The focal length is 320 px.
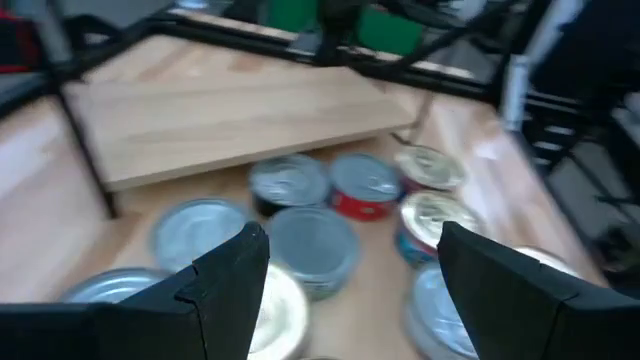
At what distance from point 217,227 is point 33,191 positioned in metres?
0.200

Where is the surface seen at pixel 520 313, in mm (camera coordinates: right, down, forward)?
(42, 27, 67)

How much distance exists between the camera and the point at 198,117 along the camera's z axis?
0.381 meters

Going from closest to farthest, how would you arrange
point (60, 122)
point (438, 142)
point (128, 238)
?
1. point (128, 238)
2. point (60, 122)
3. point (438, 142)

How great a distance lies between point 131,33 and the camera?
61.3 cm

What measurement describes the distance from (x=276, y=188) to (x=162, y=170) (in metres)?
0.110

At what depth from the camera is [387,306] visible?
0.290 meters

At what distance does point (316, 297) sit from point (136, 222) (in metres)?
0.189

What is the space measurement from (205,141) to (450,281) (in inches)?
12.31

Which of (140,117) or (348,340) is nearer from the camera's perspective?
(348,340)

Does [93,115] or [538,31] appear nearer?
[93,115]

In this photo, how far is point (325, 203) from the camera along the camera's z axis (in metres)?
0.368

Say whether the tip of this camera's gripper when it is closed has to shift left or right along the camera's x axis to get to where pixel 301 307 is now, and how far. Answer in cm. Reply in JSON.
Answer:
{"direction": "left", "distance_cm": 2.6}

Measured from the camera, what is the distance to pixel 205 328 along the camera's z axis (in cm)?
6.2

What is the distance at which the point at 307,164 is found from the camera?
1.225ft

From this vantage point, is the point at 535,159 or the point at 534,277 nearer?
the point at 534,277

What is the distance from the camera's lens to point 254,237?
0.092 metres

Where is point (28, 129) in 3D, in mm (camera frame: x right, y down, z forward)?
(-353, -64, 384)

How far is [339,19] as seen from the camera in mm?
620

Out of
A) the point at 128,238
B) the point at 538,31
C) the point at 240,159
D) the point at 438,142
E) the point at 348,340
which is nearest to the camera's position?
the point at 348,340

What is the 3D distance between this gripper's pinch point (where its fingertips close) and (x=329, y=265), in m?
0.175

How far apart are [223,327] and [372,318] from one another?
0.236 m

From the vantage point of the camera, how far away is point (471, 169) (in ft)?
1.578

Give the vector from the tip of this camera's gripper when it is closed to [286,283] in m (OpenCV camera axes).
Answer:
(-0.038, 0.057, 0.135)

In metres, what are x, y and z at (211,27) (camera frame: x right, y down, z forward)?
(-0.242, -0.338, 0.699)

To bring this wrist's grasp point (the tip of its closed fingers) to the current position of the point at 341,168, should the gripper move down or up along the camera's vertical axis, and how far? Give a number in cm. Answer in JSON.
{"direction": "up", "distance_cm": 3.6}

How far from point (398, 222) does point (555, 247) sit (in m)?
0.210
